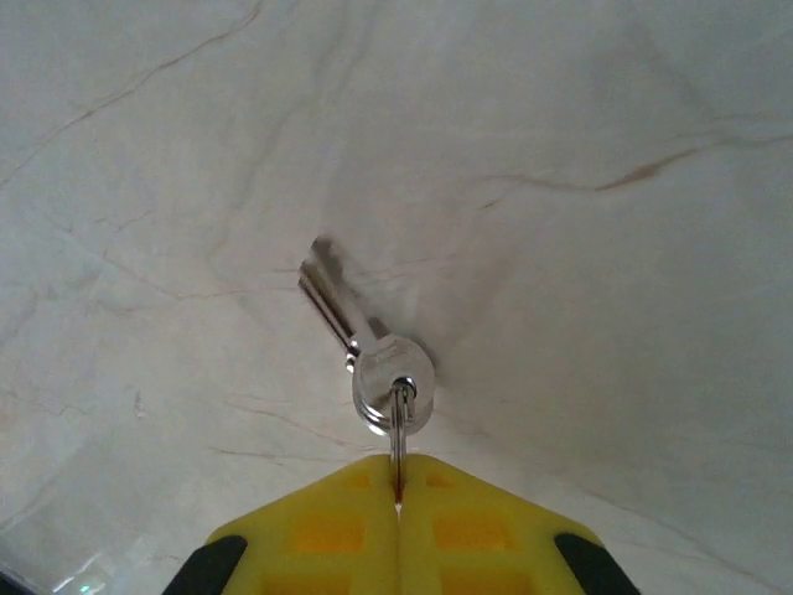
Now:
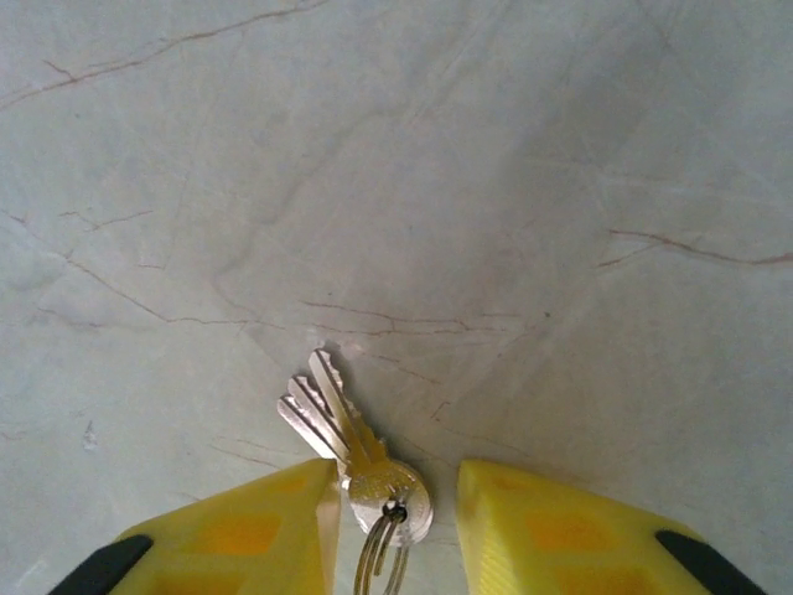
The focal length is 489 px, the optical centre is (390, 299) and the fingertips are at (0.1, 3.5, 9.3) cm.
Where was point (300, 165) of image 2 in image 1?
[252, 156]
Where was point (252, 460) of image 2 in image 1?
[257, 412]
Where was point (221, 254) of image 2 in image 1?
[208, 238]
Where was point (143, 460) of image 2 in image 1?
[179, 421]
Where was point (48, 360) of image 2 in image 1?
[102, 343]
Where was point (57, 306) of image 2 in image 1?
[102, 297]
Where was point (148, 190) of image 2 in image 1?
[150, 193]
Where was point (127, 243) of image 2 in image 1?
[142, 238]
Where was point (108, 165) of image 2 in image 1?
[121, 177]
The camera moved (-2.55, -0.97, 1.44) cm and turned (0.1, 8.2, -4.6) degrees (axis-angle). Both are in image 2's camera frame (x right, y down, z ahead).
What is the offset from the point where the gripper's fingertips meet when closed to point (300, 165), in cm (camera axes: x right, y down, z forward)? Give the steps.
Same point in image 1: (252, 156)
Lens distortion: small
Without the rotation = (252, 156) rotated by (-0.1, -8.2, 4.6) degrees = (186, 136)
Parallax in x = 186 - 300 = -114 px
Pixels from centre = 186 - 390 = -204 px
Depth = (focal length * move right - pixels from centre * move ahead) / parallax = (489 * (-2.55) - (-204) * 1.44) / (-114) = (-1246.95 - (-293.76)) / (-114) = -953.19 / (-114) = 8.4 cm
Right of the camera = (x - centre x) * depth / focal length = (300 - 390) * 8.4 / 489 = -1.5 cm
Down from the camera = (y - centre y) * depth / focal length = (165 - 299) * 8.4 / 489 = -2.3 cm
Offset = (right, down, depth) - fingertips = (-1.5, -2.3, 8.4) - (0.1, 3.5, 9.3) = (-1.6, -5.8, -0.9) cm
Is that point where the fingertips would close? no
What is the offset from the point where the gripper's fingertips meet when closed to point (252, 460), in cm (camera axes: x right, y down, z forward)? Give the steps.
Same point in image 1: (257, 412)
Lens distortion: small
Without the rotation = (257, 412) rotated by (-0.1, -8.2, 4.6) degrees = (169, 404)
Parallax in x = 169 - 252 = -83 px
Pixels from centre = 169 - 390 = -221 px
Depth = (focal length * move right - pixels from centre * move ahead) / parallax = (489 * (-2.55) - (-221) * 1.44) / (-83) = (-1246.95 - (-318.24)) / (-83) = -928.71 / (-83) = 11.2 cm
Right of the camera = (x - centre x) * depth / focal length = (252 - 390) * 11.2 / 489 = -3.2 cm
Down from the camera = (y - centre y) * depth / focal length = (460 - 299) * 11.2 / 489 = 3.7 cm
Offset = (right, down, depth) - fingertips = (-3.2, 3.7, 11.2) - (0.1, 3.5, 9.3) = (-3.3, 0.2, 1.9) cm
Is that point where the fingertips would close? no
